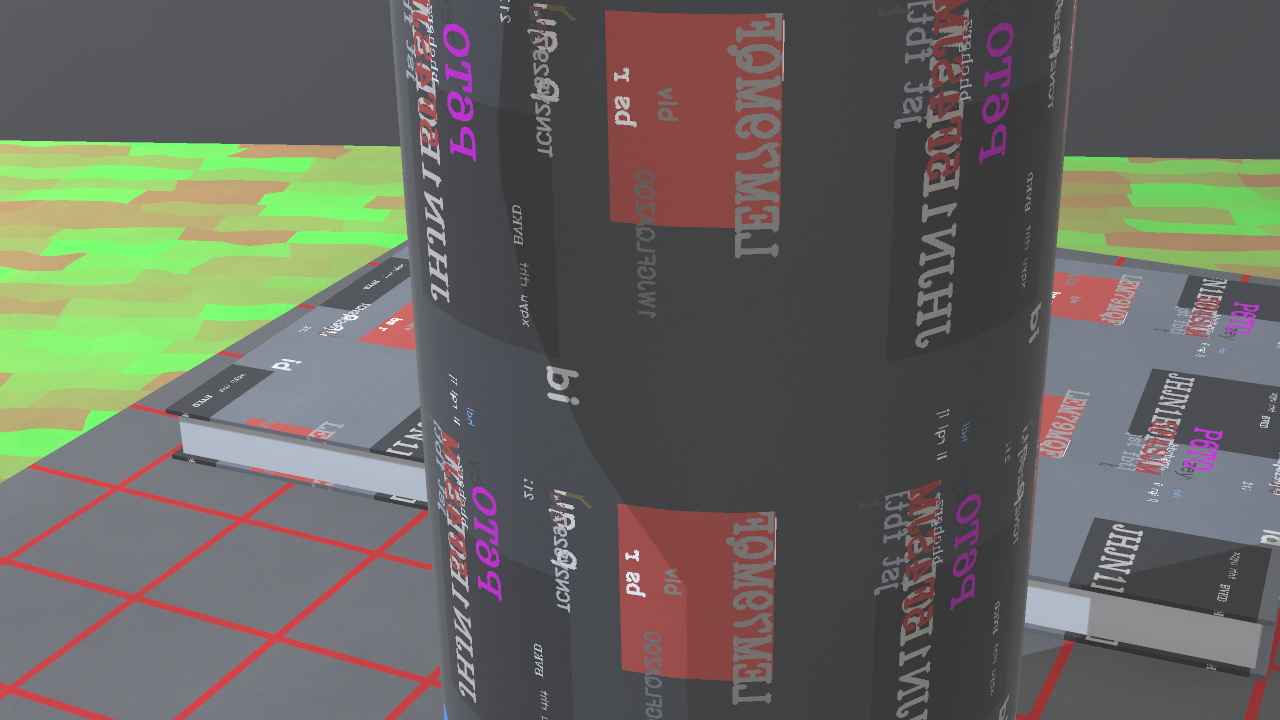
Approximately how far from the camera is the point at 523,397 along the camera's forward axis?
0.190m

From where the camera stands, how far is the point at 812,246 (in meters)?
0.175

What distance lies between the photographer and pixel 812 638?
0.194 metres

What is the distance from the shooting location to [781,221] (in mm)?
174

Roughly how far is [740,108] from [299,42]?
0.636 m

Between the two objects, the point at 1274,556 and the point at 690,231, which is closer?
the point at 690,231

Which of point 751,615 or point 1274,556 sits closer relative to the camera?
point 751,615

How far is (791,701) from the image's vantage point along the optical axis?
0.647 ft

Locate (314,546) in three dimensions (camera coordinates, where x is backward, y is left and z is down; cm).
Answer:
(-35.0, 6.3, 3.6)

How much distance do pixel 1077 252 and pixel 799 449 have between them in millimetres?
320

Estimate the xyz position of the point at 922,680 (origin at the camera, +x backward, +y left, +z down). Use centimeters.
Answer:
(-20.3, -3.2, 3.6)

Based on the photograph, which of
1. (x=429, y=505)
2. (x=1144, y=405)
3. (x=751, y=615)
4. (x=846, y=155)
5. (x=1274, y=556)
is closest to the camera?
(x=846, y=155)

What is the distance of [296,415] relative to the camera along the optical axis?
1.233 feet

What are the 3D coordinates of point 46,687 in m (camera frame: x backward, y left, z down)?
(-0.308, 0.102, 0.056)

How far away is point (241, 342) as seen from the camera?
0.440 metres

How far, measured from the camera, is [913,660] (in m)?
0.201

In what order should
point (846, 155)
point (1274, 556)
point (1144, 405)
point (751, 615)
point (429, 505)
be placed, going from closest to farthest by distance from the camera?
1. point (846, 155)
2. point (751, 615)
3. point (429, 505)
4. point (1274, 556)
5. point (1144, 405)

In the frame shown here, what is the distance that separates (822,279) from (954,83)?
0.90 inches

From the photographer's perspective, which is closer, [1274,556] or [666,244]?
[666,244]

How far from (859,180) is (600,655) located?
0.061m

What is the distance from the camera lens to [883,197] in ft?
0.575

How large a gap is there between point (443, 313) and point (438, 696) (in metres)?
0.124
